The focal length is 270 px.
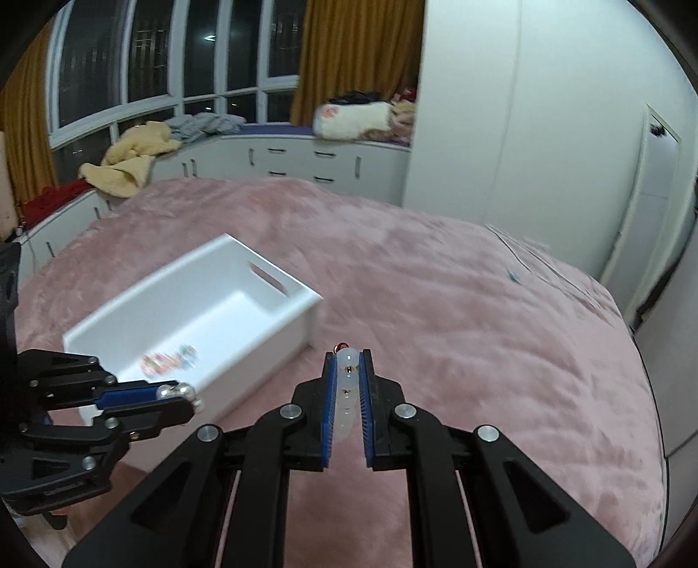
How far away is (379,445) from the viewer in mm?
68

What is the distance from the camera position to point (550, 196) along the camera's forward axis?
0.93 meters

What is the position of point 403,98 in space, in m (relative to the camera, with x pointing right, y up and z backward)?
(0.324, 1.147, -1.273)

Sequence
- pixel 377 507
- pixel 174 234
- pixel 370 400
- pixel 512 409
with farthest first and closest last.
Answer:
pixel 174 234
pixel 512 409
pixel 377 507
pixel 370 400

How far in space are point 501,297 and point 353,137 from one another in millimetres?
1293

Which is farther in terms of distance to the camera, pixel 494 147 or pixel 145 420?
pixel 494 147

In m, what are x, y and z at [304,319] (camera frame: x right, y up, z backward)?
(-0.052, -0.033, -0.311)

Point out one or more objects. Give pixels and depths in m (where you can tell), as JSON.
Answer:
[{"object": "white bead bracelet", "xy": [346, 393]}, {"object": "pink blanket", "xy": [458, 306], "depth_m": 0.430}, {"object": "white wardrobe", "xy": [501, 109], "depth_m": 0.779}, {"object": "pearls", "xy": [176, 389], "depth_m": 0.119}, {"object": "box", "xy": [305, 315]}]

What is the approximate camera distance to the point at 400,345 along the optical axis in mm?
371

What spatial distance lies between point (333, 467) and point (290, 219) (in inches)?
20.05

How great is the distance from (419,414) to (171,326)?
14.68 inches

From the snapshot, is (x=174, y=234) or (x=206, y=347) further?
(x=174, y=234)

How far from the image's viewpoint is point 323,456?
6.5cm

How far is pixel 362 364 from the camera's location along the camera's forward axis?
0.367 ft

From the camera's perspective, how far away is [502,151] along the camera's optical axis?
2.929ft

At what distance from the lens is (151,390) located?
0.11 meters

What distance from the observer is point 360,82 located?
1.55 meters

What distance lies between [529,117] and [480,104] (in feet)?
0.74
